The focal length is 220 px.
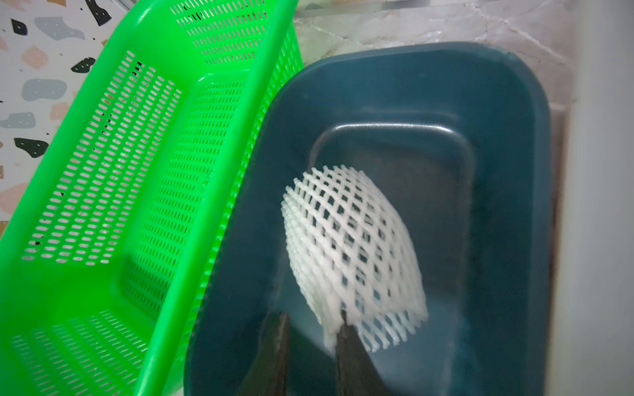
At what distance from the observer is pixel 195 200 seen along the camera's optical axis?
26.1cm

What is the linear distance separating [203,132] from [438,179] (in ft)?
0.898

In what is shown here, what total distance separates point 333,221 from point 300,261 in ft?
0.084

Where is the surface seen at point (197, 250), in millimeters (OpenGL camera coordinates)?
(-59, -26, -115)

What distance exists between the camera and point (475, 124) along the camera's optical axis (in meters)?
0.154

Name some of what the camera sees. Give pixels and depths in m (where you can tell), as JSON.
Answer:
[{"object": "dark blue tub", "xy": [497, 205]}, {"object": "white foam net", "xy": [350, 246]}, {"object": "empty green basket", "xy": [102, 205], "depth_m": 0.269}]

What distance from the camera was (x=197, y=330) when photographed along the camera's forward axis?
129mm

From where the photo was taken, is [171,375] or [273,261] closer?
[171,375]

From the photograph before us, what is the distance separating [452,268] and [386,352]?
6.9 cm

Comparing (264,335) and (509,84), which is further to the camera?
(264,335)

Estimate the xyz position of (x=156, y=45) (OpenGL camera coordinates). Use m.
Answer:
(-0.198, 0.179, -0.281)

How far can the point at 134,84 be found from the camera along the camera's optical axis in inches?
11.04

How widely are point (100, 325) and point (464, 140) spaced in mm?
369

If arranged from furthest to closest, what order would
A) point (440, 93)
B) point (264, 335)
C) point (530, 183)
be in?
point (264, 335) → point (440, 93) → point (530, 183)

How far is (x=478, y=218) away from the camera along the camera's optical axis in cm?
14.8

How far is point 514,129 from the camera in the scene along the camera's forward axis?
11.8cm

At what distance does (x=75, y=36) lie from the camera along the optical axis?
0.411 metres

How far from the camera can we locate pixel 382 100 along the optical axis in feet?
0.572
